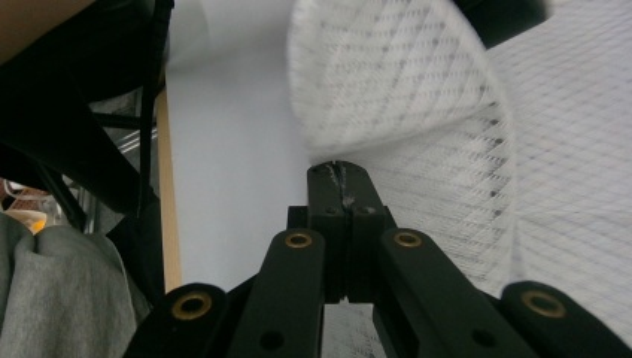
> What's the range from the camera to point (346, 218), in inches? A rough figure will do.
3 in
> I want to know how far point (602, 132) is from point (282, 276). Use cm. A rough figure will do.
16 cm
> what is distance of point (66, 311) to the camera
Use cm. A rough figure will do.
21 cm
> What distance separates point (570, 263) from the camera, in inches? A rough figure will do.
5 in
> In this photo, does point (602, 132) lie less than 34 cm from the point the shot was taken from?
Yep
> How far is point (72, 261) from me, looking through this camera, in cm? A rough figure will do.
23 cm
